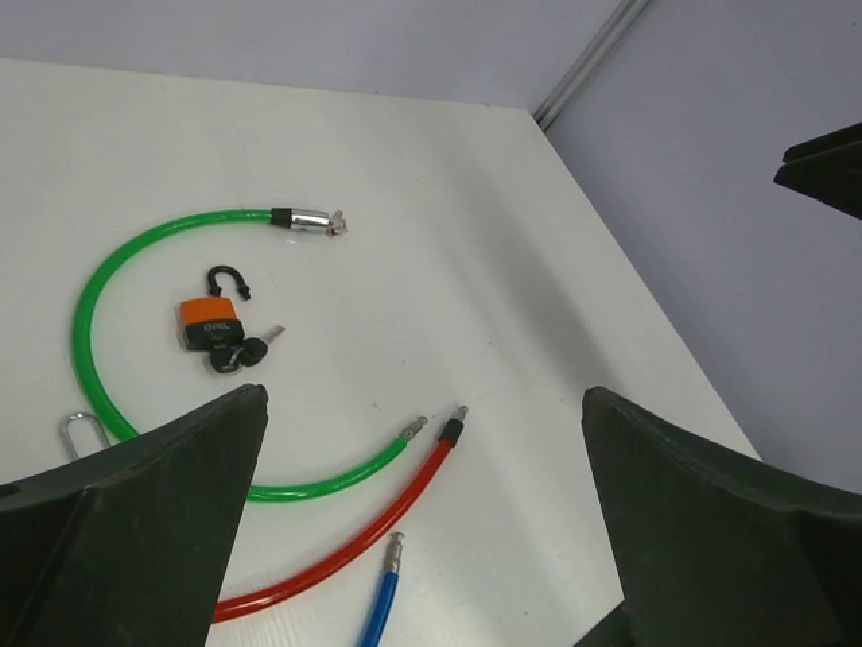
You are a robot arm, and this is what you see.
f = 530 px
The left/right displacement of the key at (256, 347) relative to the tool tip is 15 cm to the left.
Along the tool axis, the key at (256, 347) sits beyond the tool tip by 20 cm.
